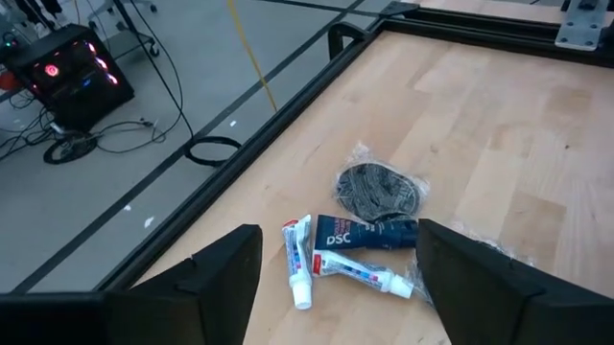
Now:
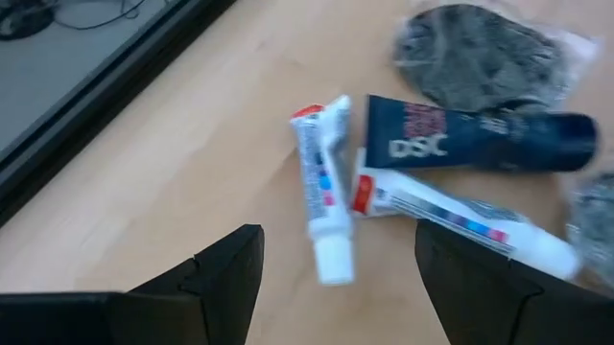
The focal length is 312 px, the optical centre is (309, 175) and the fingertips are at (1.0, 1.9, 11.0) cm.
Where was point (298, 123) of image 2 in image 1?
[285, 229]
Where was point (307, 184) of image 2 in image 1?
[288, 259]
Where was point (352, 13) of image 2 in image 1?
[314, 170]
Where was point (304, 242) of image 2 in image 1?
[288, 289]
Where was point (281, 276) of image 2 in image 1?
[277, 308]
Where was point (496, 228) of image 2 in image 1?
[373, 274]
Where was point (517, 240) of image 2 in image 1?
[383, 279]
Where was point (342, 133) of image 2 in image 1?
[307, 234]
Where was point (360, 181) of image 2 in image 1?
[315, 257]
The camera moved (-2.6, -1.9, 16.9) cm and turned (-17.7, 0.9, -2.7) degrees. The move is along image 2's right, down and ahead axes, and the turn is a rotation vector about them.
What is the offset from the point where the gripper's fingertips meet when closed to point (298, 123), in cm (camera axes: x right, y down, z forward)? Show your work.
Match in image 1: (285, 229)
Lens distortion: small, but the point shifts too little to triangulate reliably
Estimated depth ≈ 16.0 cm
Right of the camera = (x - centre x) * depth / focal length = (298 - 309) * 16.0 / 312 = -0.6 cm
Down from the camera = (y - centre y) * depth / focal length = (123 - 175) * 16.0 / 312 = -2.7 cm
Offset = (right, down, depth) - fingertips = (-0.6, -2.7, 16.0) - (1.0, 1.9, 11.0) = (-1.6, -4.6, 5.0) cm
Between the fingers? no
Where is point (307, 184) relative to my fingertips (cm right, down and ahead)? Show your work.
Match in image 1: (288, 259)
Lens distortion: small
With the camera's turn undone = (288, 259) rotated by (17.7, -0.9, 2.7) degrees = (282, 160)
Disparity in x = 282 - 307 = -25 px
Pixels from centre = 282 - 309 = -27 px
Depth = (focal length * move right - pixels from centre * move ahead) / disparity = (312 * (-2.6) - (-27) * 16.9) / (-25) = (-811.2 - (-456.3)) / (-25) = -354.9 / (-25) = 14.2 cm
Right of the camera = (x - centre x) * depth / focal length = (307 - 309) * 14.2 / 312 = -0.1 cm
Down from the camera = (y - centre y) * depth / focal length = (184 - 175) * 14.2 / 312 = 0.4 cm
Offset = (right, down, depth) - fingertips = (-0.1, 0.4, 14.2) - (1.0, 1.9, 11.0) = (-1.1, -1.5, 3.2) cm
Between the fingers? no
